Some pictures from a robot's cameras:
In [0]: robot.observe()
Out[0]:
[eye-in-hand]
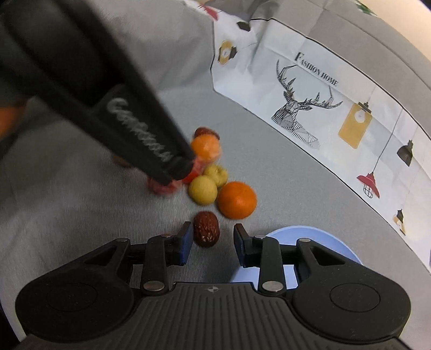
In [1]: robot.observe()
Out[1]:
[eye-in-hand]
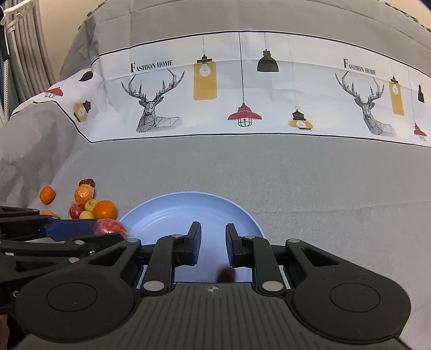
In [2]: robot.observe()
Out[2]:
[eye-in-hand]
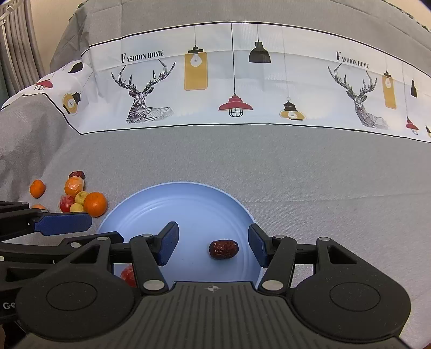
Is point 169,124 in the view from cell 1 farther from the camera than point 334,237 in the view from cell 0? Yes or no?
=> Yes
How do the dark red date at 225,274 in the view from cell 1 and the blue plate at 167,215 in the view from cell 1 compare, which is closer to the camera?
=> dark red date
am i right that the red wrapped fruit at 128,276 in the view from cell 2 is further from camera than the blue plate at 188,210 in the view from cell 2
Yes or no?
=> No
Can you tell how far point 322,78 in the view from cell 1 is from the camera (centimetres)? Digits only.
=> 44.0
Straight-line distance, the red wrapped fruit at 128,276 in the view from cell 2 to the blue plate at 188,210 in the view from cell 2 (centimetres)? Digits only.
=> 12.4
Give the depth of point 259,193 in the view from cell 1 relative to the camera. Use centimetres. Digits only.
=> 30.1
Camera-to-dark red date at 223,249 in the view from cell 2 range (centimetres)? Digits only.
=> 20.9
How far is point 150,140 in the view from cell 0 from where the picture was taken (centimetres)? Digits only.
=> 5.9
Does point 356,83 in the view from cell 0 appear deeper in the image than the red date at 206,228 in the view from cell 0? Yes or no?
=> Yes
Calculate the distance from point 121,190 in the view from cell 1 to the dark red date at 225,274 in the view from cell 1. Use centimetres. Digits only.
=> 23.4
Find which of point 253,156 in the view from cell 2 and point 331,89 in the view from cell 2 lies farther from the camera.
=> point 331,89 in the view from cell 2
